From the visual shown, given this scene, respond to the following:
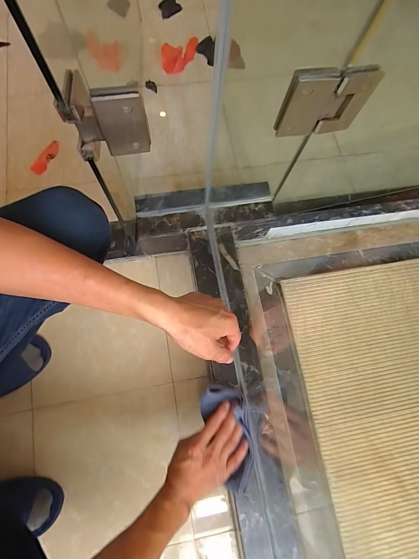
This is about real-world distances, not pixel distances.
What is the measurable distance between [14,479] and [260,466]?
1.585 feet

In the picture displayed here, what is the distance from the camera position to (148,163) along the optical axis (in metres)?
0.735

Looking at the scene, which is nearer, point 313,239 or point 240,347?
point 240,347

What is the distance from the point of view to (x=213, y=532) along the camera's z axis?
1.854ft

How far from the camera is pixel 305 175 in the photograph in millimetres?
746

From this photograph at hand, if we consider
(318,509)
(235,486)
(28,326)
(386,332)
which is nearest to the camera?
(28,326)

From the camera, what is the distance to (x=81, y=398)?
615 mm

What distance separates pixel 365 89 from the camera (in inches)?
14.14

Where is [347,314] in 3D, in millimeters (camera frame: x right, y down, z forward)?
(327, 82, 672)

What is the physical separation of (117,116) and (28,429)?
62.8 cm

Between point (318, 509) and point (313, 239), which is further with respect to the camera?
point (313, 239)

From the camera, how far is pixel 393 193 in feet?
2.463

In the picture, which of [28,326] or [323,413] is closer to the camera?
[28,326]

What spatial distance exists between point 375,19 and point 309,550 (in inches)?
33.77

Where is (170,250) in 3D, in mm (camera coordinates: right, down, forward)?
(-94, -69, 678)

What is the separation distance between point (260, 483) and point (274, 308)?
1.133 feet

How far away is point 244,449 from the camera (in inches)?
18.58

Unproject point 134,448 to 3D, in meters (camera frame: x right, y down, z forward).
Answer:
(-0.157, 0.352, 0.592)

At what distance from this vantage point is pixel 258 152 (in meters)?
0.751

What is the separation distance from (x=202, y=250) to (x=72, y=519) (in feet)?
1.920

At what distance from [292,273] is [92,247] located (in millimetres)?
472

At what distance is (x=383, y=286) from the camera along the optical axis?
69.7 centimetres

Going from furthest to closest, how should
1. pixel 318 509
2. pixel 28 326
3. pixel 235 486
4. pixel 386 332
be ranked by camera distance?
1. pixel 386 332
2. pixel 318 509
3. pixel 235 486
4. pixel 28 326
